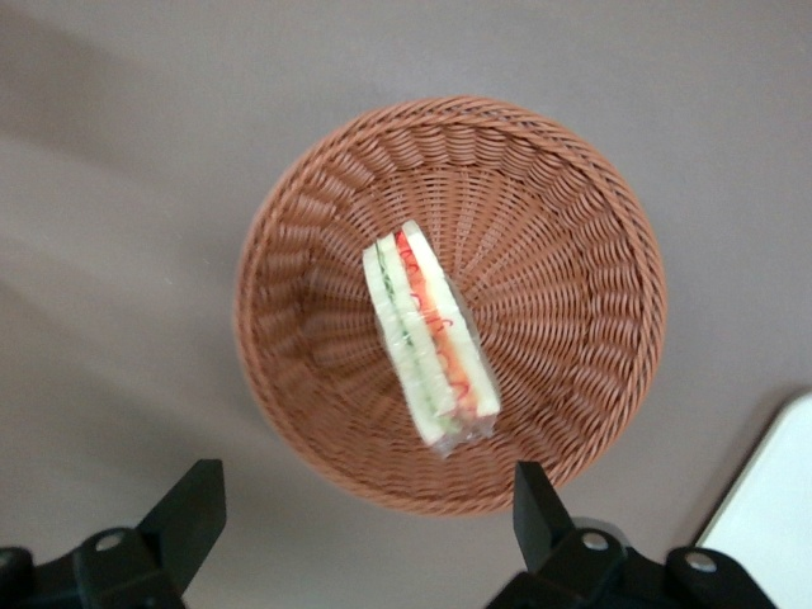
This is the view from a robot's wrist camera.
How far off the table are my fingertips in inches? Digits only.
9.1
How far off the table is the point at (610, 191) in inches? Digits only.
2.4
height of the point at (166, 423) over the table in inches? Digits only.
0.0
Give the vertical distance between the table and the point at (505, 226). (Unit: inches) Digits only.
0.7
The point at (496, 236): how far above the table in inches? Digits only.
0.8
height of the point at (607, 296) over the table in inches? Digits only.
1.2
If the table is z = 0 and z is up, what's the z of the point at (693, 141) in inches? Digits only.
0.0
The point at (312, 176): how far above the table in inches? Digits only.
2.0
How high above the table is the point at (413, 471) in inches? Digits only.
1.2
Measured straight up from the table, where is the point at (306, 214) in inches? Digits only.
1.4
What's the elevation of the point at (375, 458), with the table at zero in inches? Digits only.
1.2
